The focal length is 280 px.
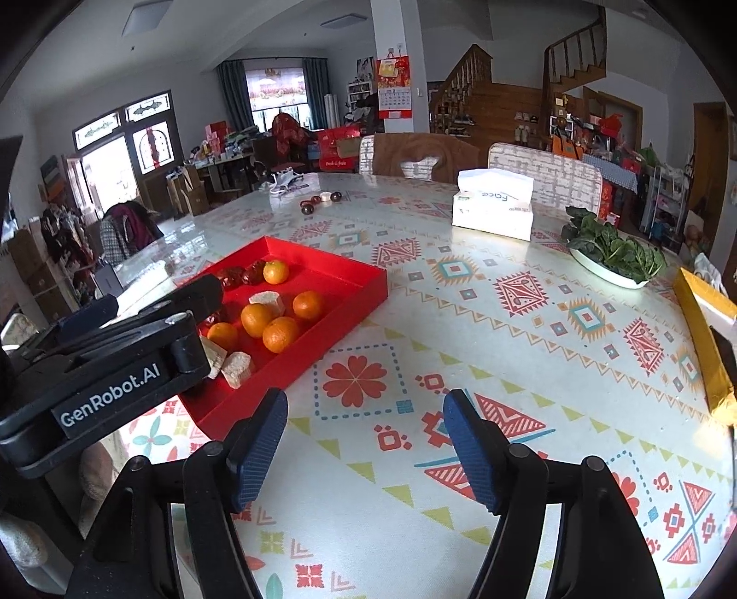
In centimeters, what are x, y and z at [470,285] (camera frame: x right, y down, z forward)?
(12.8, -4.0, 32.5)

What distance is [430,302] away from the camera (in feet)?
1.008

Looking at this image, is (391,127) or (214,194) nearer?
(391,127)

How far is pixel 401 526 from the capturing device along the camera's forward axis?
0.141 metres

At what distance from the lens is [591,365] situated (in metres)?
0.210

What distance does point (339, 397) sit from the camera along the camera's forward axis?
0.224m

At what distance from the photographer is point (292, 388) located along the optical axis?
23.5 centimetres

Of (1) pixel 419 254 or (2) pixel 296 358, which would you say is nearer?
(2) pixel 296 358

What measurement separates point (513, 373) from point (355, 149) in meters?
2.884

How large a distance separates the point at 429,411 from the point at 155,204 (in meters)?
5.431

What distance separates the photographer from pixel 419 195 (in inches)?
24.35

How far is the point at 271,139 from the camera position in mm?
3009

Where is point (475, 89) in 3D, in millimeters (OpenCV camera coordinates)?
(1648, -3396, 2923)

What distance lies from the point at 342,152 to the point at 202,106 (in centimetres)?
368.0

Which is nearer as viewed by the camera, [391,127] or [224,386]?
[224,386]

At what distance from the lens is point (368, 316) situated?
0.980ft

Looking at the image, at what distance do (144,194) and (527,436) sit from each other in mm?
5500

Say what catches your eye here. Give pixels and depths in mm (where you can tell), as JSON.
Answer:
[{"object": "yellow box", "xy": [709, 340]}, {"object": "pale chunk", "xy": [324, 196], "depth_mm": 631}, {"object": "tissue box", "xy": [495, 207], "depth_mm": 398}, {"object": "red tray", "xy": [363, 281]}]
